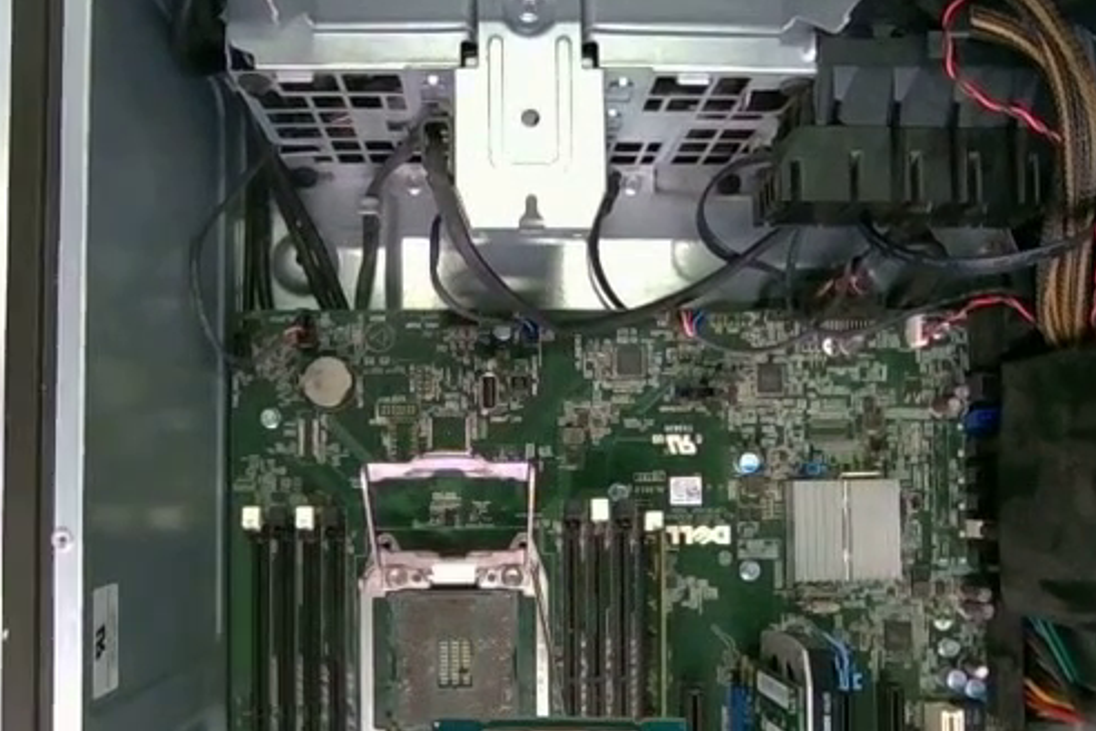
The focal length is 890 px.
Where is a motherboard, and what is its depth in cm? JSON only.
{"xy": [506, 520], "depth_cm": 35.9}
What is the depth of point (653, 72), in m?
0.290
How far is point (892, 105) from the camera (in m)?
0.291
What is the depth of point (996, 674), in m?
0.350
